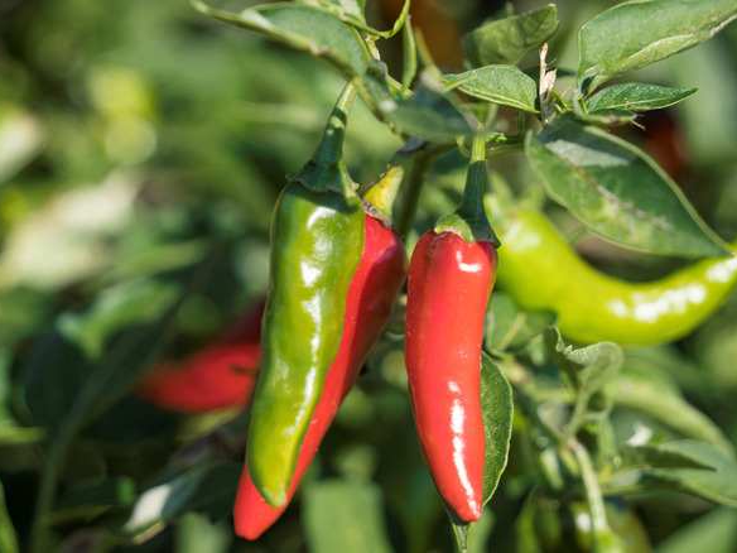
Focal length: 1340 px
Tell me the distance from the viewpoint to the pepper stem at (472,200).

I'd say 34.4cm.

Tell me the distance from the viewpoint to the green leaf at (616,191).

I'd say 30.7cm.

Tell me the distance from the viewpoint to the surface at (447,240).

I'd say 34.0cm.

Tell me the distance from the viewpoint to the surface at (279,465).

I'd say 34.0cm.

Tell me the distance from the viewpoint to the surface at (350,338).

I'd say 36.0cm.

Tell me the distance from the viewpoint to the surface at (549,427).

I'd say 39.2cm.

